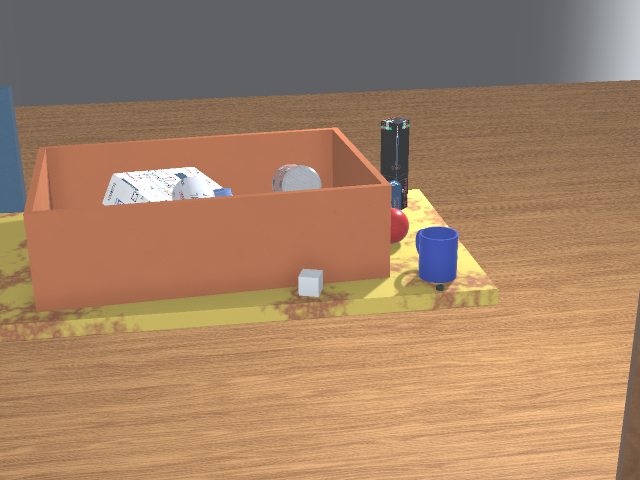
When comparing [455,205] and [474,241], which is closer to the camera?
[474,241]

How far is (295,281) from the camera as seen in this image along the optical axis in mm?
1588

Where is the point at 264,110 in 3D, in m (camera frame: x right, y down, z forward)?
(-0.357, -0.833, 5.934)

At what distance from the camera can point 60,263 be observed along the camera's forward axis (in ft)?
4.876

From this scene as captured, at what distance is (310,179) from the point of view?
1.686 m

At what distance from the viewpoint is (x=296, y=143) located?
1.906m

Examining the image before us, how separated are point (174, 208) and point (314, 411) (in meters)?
1.239

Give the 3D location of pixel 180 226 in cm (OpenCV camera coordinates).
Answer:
(-22.8, -2.2, 150.7)

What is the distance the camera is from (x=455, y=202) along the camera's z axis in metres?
4.230

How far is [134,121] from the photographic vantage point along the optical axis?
224.52 inches

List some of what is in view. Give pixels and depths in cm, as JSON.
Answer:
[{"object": "mug", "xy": [437, 254], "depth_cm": 158.0}, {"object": "cube", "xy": [310, 282], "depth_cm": 154.4}]

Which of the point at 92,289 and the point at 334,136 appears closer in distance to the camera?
the point at 92,289

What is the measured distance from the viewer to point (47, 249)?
1.473 meters

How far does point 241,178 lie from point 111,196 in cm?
33.0

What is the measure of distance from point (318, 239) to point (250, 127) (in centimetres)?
404.5

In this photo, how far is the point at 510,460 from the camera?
7.758ft

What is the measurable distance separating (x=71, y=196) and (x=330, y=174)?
0.531m

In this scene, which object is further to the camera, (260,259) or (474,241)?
(474,241)
